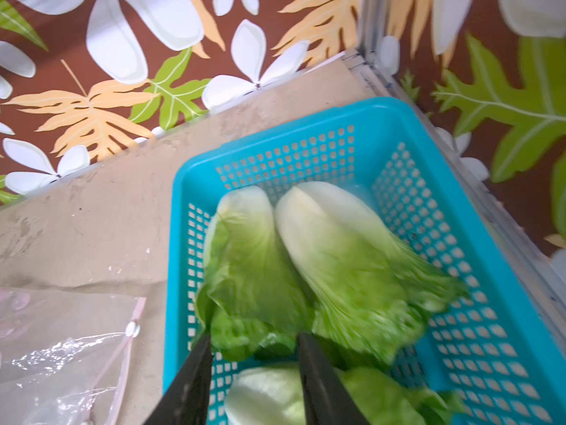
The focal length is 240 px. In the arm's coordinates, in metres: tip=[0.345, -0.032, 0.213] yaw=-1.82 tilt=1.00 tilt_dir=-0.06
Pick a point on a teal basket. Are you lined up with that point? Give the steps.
Teal basket: at (282, 147)
Spot straight below the gripper: (305, 352)
Gap right in the picture: about 0.003 m
Gap up in the picture: about 0.195 m
Picture right, in the arm's axes = (cos(yaw), sin(yaw)) = (cos(-1.82), sin(-1.82)) = (-0.247, -0.969)
Picture up, in the arm's axes = (-sin(yaw), cos(yaw)) = (0.969, -0.247)
Move = gap right * picture right + gap up * picture up = 0.003 * (-0.247, -0.969) + 0.195 * (0.969, -0.247) = (0.188, -0.051) m
Target = tip + move = (0.345, -0.032) + (0.188, -0.051) = (0.533, -0.083) m
Length of the move = sqrt(0.188^2 + (-0.051)^2) = 0.195 m
Lined up (within 0.02 m)? 0.195 >= 0.02, so no
